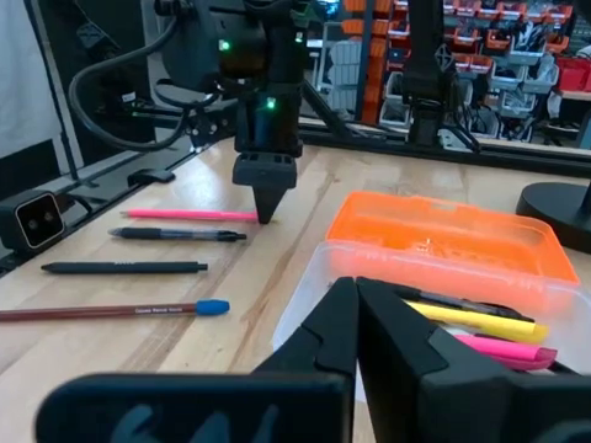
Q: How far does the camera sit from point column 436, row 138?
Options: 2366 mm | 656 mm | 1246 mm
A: 656 mm
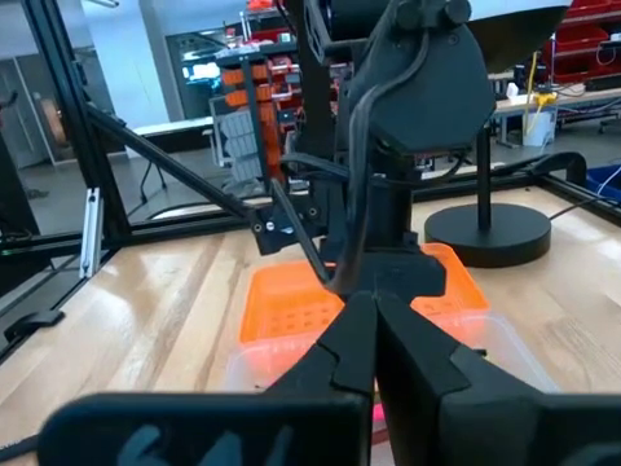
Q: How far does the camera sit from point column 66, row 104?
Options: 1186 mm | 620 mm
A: 620 mm
